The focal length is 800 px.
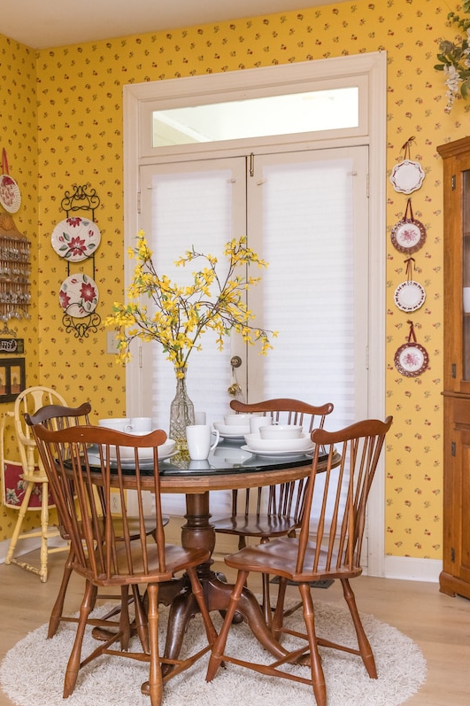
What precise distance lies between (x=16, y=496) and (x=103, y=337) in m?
1.00

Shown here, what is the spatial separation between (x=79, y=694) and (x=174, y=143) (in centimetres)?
293

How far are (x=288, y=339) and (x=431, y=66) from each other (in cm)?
149

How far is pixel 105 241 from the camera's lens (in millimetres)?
4538

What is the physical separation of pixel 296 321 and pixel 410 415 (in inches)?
29.3

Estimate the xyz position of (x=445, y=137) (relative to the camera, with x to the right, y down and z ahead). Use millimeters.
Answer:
(1011, -1032, 3901)

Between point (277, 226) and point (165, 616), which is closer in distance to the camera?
point (165, 616)

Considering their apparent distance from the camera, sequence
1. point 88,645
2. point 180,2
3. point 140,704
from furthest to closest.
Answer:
point 180,2, point 88,645, point 140,704

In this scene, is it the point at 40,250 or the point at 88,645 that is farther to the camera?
the point at 40,250

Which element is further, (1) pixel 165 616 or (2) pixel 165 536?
(2) pixel 165 536

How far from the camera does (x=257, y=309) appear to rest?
4221 mm

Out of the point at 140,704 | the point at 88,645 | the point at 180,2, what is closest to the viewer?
the point at 140,704

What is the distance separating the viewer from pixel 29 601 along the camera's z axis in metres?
3.56

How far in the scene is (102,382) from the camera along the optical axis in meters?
4.54

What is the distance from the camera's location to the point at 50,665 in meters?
2.80

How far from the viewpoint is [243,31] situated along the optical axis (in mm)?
4235

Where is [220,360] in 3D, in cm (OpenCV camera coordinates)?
(-8, 4, 429)

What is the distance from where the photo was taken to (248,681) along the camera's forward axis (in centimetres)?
268

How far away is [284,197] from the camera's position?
4188 millimetres

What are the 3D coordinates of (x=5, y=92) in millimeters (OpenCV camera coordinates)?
(-1258, -1427, 4407)

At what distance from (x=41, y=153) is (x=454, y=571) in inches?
127

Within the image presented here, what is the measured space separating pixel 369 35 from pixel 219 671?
120 inches

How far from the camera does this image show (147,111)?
4.46 metres
